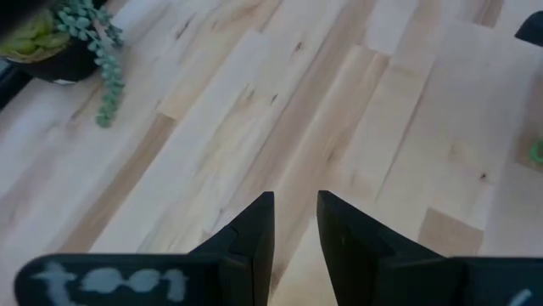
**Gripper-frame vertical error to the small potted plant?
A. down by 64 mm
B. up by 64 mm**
B

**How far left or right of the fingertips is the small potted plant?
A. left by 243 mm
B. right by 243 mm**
A

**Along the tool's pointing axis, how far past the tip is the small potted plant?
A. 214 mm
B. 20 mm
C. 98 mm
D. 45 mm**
A

